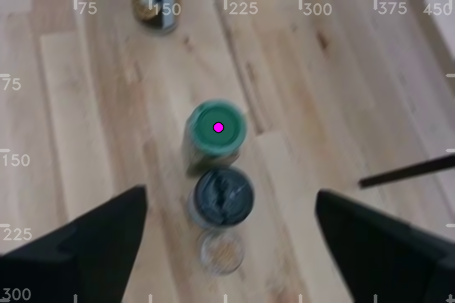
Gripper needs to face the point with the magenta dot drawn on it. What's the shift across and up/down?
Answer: Left: 2 millimetres / up: 0 millimetres.
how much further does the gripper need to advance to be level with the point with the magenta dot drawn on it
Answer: About 109 millimetres.
